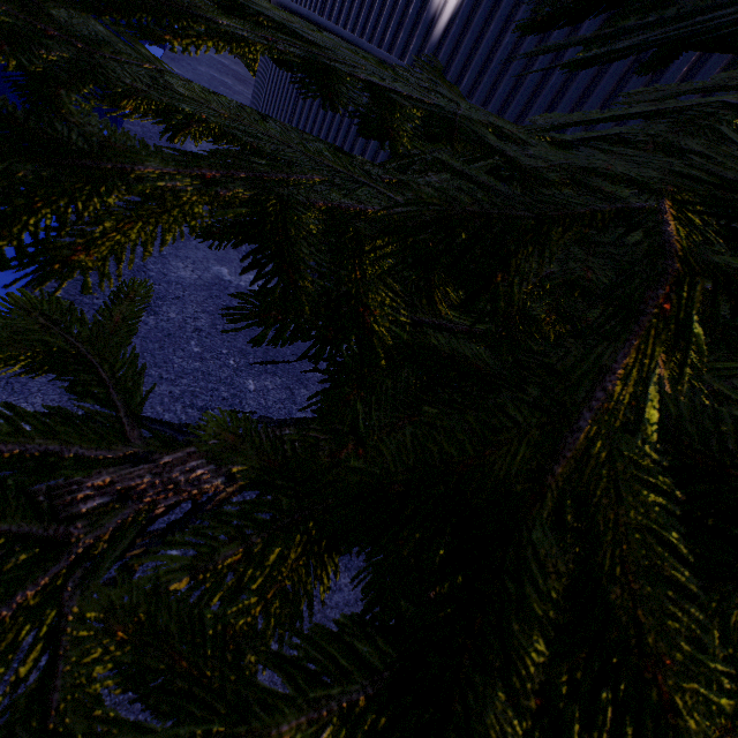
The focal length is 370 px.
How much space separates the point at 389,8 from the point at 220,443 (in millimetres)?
4975

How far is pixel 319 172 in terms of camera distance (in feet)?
3.29

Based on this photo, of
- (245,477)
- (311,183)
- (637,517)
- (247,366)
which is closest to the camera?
(637,517)

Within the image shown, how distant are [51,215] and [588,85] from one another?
12.7 feet

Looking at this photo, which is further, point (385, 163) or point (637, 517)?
point (385, 163)

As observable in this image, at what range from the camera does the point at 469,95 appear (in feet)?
11.4

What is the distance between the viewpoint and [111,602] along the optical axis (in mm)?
543

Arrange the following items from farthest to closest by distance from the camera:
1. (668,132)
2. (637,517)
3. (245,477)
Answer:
(668,132), (245,477), (637,517)

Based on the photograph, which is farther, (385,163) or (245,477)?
(385,163)

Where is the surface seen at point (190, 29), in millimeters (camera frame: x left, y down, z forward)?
(376, -718, 780)

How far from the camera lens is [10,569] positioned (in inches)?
21.4

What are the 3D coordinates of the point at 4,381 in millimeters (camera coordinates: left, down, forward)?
(2585, 86, 2613)

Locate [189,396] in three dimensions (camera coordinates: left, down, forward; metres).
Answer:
(1.56, 0.24, 3.20)

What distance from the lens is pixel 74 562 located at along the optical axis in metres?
0.56

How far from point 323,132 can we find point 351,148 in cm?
64

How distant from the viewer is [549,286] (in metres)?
1.02

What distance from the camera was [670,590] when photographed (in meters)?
0.49

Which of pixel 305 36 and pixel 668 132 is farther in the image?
pixel 668 132

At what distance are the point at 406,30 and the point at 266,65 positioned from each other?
359 centimetres

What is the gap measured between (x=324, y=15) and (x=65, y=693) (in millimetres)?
6238

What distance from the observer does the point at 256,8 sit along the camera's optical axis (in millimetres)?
1137

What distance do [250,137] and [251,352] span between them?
3133mm

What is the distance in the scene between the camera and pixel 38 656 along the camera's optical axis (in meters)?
0.49
